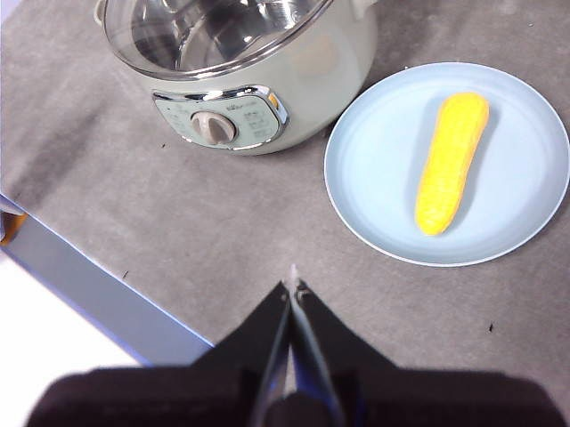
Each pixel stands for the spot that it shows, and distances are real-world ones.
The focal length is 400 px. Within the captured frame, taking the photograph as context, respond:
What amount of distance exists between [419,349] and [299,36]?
260 mm

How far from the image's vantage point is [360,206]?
14.64 inches

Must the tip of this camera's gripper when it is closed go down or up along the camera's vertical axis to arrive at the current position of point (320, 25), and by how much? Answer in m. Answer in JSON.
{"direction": "up", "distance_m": 0.171}

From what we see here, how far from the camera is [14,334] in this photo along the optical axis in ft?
1.44

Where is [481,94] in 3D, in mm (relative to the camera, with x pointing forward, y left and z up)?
(379, -177, 110)

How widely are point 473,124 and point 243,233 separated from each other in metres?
0.23

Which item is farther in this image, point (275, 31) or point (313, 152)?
point (275, 31)

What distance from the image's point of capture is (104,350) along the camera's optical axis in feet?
1.32

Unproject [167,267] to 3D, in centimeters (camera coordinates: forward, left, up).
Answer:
(41.3, 12.8, -5.7)

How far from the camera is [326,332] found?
0.09 m

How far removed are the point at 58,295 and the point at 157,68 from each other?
0.28m

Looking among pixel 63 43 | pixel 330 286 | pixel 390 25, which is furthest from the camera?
pixel 63 43

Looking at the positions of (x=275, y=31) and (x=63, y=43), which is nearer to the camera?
(x=275, y=31)

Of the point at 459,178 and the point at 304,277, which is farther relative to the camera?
the point at 304,277

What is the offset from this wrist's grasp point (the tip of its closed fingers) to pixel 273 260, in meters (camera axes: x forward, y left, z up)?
(0.249, 0.017, -0.020)

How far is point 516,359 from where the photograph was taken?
296mm

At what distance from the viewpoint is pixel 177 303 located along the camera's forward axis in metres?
0.39

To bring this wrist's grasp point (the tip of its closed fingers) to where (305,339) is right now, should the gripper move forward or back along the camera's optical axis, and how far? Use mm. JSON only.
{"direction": "back", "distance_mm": 38}

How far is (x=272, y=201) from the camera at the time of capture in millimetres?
410

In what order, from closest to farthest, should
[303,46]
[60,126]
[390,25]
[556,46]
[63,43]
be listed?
[303,46], [556,46], [390,25], [60,126], [63,43]

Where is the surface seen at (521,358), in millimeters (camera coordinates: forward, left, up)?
(295, -168, -107)

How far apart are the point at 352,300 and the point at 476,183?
148 mm

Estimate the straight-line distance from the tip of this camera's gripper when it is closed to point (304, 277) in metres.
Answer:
0.24

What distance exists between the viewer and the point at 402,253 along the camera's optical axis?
336 millimetres

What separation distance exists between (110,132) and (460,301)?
17.74 inches

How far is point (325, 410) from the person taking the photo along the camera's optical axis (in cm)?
7.6
